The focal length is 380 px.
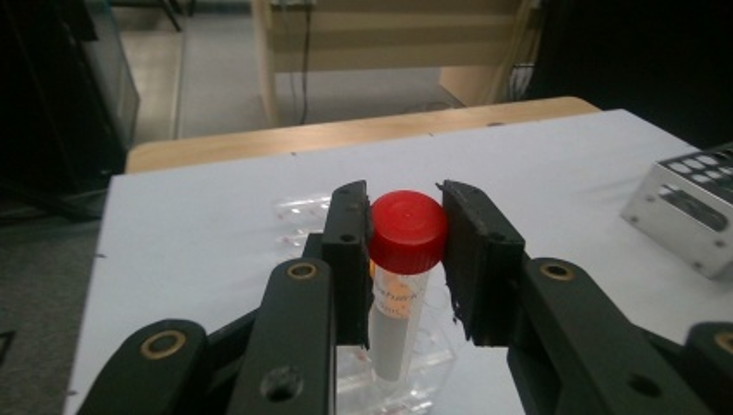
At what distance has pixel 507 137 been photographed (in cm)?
55.4

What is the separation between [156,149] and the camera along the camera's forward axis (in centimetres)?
49.4

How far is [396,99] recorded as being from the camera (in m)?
2.199

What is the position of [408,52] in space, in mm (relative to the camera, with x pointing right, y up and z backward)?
(186, 679, -1640)

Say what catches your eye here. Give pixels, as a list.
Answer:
- red-capped clear plastic tube (401, 286)
- clear acrylic tube rack (415, 381)

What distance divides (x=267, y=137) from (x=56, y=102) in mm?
1009

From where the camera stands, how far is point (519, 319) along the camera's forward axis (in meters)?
0.077

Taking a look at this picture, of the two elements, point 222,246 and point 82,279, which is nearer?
point 222,246

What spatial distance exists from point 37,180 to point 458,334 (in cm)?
145.6

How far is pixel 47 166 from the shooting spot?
3.847 ft

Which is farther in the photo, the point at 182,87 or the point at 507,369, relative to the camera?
the point at 182,87

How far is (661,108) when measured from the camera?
110.0 centimetres

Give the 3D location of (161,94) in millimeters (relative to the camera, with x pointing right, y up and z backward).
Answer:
(-1127, 626, -2055)

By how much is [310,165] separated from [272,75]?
125.8 centimetres

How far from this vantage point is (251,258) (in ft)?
1.119

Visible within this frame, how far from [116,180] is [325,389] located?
0.452 m

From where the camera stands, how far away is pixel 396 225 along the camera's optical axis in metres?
0.101
